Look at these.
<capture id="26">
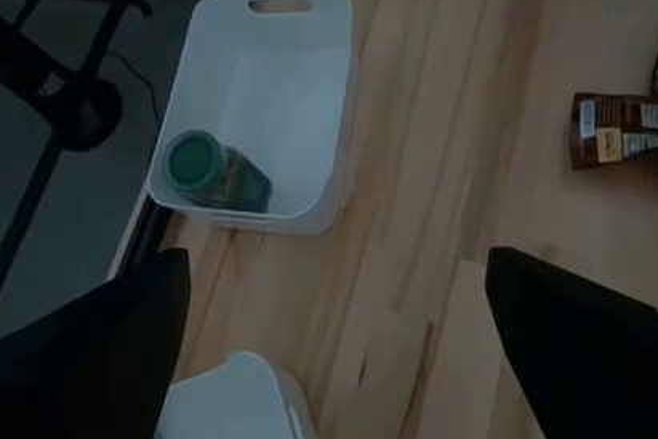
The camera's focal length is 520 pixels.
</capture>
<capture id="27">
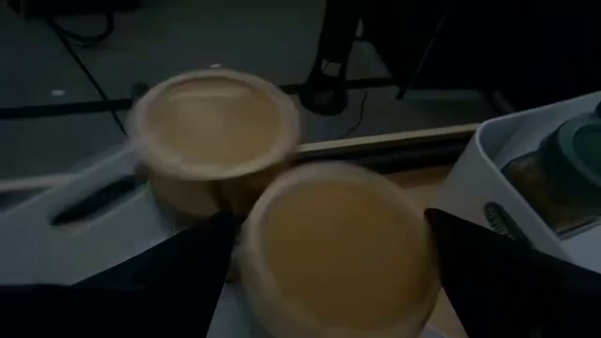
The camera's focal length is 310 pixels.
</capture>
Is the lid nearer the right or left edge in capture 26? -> Left
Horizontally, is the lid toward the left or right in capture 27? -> Right
